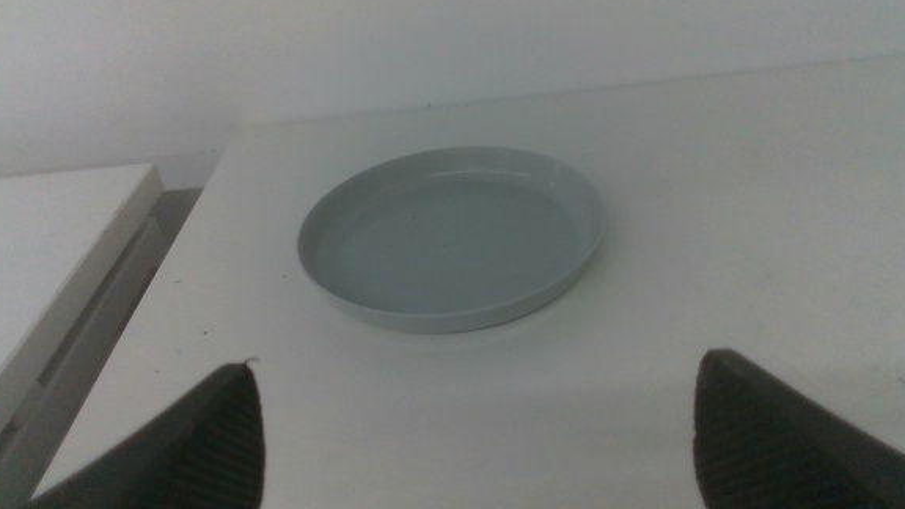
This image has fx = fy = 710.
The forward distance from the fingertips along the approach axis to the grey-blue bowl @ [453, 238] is 30.5 cm.
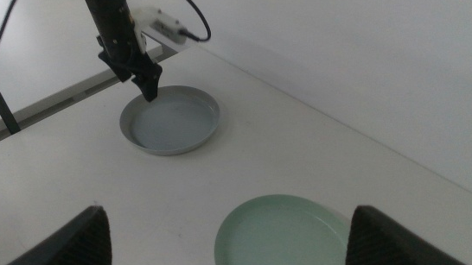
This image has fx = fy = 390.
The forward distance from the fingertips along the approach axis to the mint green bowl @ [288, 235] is 35.4 cm.
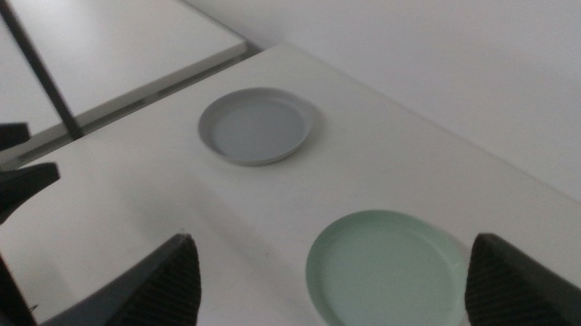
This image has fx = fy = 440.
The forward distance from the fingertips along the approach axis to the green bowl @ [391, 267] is 35.0 cm.
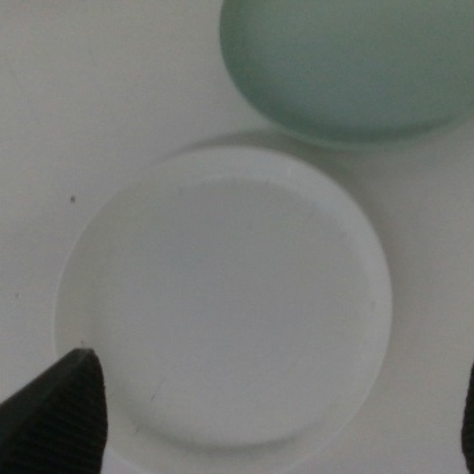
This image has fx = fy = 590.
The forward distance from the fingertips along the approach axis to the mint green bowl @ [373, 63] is 27.5 cm.
